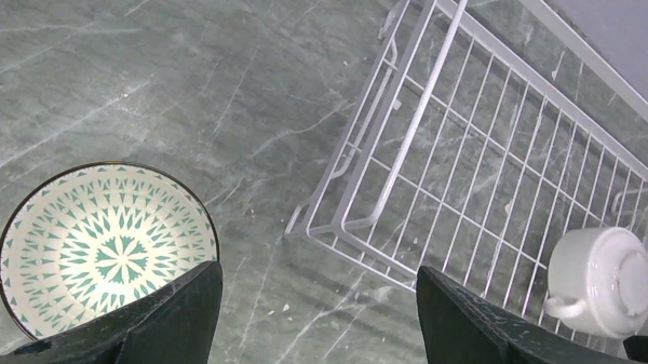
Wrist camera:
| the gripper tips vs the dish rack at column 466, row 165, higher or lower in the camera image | Lower |
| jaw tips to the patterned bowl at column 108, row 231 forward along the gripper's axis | 93 millimeters |
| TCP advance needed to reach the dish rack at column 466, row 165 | 250 millimeters |
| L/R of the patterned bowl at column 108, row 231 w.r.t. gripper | Left |
